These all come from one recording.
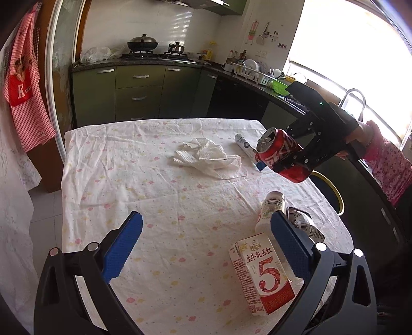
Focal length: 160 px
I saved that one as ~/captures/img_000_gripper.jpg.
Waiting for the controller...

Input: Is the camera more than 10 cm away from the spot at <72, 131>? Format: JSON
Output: {"result": true}
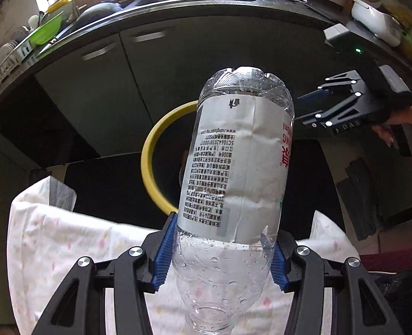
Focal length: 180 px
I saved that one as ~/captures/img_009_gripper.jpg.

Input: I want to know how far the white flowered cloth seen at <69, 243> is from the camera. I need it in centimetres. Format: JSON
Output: {"result_cm": 17.7}
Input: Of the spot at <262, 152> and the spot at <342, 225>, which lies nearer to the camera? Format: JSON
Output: {"result": "spot at <262, 152>"}
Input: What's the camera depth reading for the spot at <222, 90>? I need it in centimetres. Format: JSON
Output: {"result_cm": 8.7}
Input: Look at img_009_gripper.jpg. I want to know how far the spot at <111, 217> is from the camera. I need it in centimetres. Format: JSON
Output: {"result_cm": 84.8}
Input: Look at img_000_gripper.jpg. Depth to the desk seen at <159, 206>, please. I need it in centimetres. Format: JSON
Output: {"result_cm": 23.8}
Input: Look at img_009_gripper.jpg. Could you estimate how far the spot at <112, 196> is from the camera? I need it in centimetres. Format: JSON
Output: {"result_cm": 89.5}
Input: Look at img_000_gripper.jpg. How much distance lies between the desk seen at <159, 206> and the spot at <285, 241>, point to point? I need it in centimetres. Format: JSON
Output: {"result_cm": 19.8}
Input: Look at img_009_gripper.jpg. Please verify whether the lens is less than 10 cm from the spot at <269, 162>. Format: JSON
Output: {"result": true}
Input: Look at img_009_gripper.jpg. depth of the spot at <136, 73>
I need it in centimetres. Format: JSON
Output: {"result_cm": 51.6}
